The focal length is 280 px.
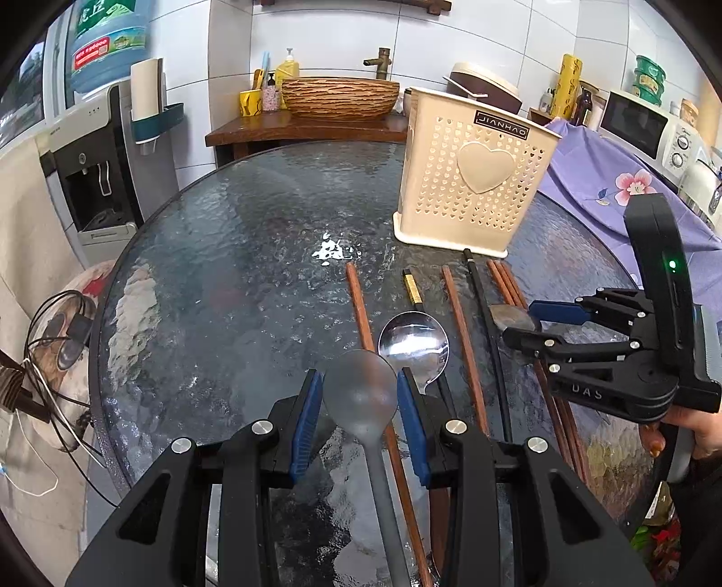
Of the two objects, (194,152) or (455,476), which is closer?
(455,476)

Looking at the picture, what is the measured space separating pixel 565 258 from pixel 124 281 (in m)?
0.544

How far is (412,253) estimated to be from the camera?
0.268 metres

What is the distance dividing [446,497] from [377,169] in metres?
0.448

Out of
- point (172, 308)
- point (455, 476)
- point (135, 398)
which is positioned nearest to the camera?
point (455, 476)

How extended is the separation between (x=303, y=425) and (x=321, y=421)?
75 millimetres

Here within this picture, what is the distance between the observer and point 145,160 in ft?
1.722

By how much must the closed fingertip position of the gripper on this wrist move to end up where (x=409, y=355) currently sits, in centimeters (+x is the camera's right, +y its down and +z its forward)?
(3.0, -0.3, 3.7)

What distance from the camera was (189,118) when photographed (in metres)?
0.596

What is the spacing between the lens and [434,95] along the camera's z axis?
0.539ft

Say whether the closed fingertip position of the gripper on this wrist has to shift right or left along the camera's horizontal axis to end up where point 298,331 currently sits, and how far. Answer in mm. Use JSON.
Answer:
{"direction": "left", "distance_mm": 44}

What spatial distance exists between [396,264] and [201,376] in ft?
0.618

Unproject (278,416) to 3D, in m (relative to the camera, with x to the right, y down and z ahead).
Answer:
(-0.028, 0.038, 0.086)

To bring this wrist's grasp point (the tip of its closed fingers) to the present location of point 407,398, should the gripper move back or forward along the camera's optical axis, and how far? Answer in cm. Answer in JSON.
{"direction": "back", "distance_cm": 3.2}

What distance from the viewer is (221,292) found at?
0.693 ft

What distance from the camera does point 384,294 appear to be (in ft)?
0.742

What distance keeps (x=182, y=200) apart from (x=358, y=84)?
0.576 m

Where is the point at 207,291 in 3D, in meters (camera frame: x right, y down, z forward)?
(-0.131, -0.010, 0.210)

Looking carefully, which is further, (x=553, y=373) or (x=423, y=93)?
(x=423, y=93)

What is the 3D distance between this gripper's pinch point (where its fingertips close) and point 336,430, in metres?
0.045

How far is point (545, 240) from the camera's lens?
33.4 cm

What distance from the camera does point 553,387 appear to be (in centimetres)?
12.6

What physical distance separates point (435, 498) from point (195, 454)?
0.408 feet

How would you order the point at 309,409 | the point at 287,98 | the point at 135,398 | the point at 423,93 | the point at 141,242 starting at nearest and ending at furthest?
the point at 309,409 < the point at 135,398 < the point at 423,93 < the point at 141,242 < the point at 287,98

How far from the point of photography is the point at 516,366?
187mm

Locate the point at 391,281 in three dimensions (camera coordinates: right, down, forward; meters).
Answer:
(0.026, -0.019, 0.238)

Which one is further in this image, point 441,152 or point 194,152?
point 194,152
